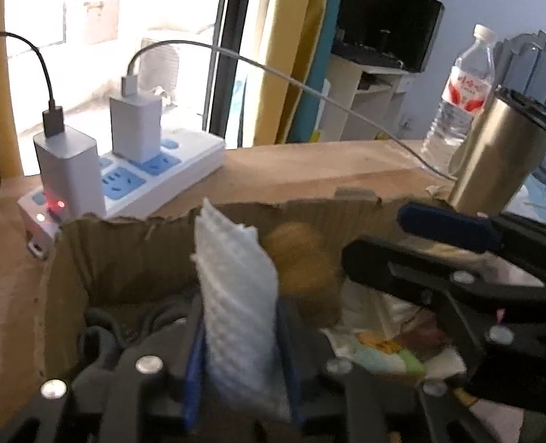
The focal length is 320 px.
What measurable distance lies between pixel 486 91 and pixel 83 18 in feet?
6.443

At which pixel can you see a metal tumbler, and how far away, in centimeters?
(497, 157), 27.2 centimeters

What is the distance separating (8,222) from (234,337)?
0.229 metres

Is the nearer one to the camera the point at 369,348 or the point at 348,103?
the point at 369,348

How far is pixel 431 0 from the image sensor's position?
1235 millimetres

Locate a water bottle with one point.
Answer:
(469, 94)

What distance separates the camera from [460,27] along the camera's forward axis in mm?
1424

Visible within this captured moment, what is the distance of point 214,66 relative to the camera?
3.385ft

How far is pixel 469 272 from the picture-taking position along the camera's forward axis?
0.092 m

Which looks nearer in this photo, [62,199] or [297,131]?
[62,199]

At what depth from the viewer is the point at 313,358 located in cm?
8.3

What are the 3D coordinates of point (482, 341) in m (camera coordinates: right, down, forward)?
(0.055, 0.030, 0.065)

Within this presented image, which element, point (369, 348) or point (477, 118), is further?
point (477, 118)

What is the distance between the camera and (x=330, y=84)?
111.8 centimetres

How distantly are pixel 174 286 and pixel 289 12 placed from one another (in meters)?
0.806

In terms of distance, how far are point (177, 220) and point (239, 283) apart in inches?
2.66

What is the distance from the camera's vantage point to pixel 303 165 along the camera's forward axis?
35.0 centimetres

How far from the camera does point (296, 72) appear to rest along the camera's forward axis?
892 millimetres

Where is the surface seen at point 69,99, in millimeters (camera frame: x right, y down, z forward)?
(-1251, -781, 1591)
